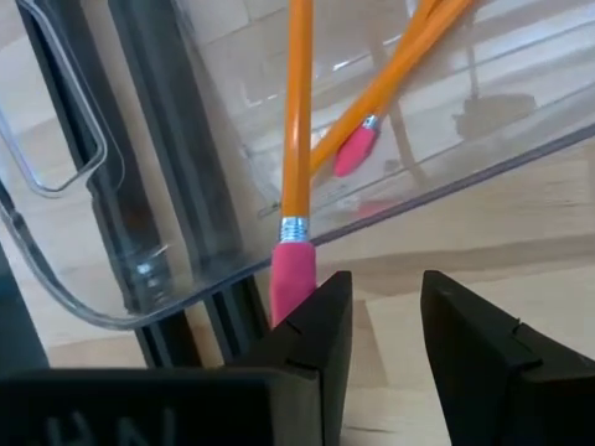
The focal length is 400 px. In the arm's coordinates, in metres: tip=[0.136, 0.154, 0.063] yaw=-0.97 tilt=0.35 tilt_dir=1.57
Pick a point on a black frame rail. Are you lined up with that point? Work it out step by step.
Black frame rail: pixel (161, 161)
Going straight down, the gripper lands at: (422, 242)
Error right in the picture: about -0.127 m
Error up in the picture: about 0.038 m
Picture right, in the arm's axes = (cos(yaw), sin(yaw)) = (cos(-0.97), sin(-0.97)) = (0.565, -0.825)
Picture up, in the arm's axes = (-sin(yaw), cos(yaw)) = (0.825, 0.565)
Move = error right * picture right + error up * picture up = -0.127 * (0.565, -0.825) + 0.038 * (0.825, 0.565) = (-0.040, 0.126) m
Goal = tip + move = (0.136, 0.154) + (-0.040, 0.126) = (0.096, 0.280) m
Distance to move = sqrt((-0.040)^2 + 0.126^2) = 0.132 m
Lined up (within 0.02 m)? 0.132 >= 0.02, so no
